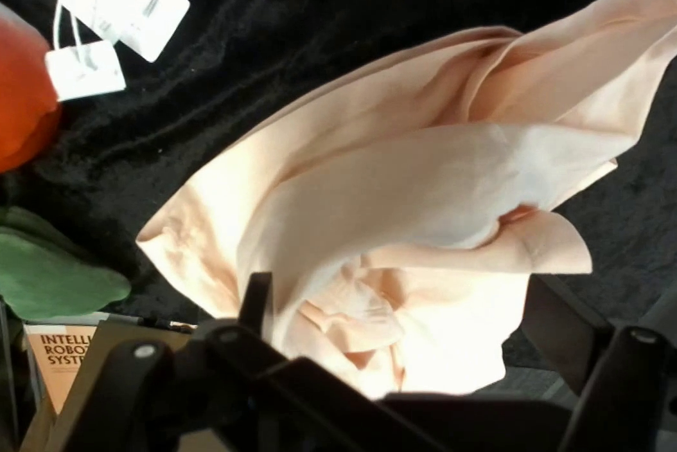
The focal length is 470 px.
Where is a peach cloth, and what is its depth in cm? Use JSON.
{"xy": [359, 200], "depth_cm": 18.8}
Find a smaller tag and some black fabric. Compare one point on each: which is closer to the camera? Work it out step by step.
Smaller tag: pixel (85, 73), depth ~ 19.4 cm
Black fabric: pixel (265, 42), depth ~ 21.5 cm
Depths: 19.4 < 21.5
Closer to the camera: smaller tag
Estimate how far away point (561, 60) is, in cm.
19.2
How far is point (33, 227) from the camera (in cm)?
23.8
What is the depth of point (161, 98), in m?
0.229
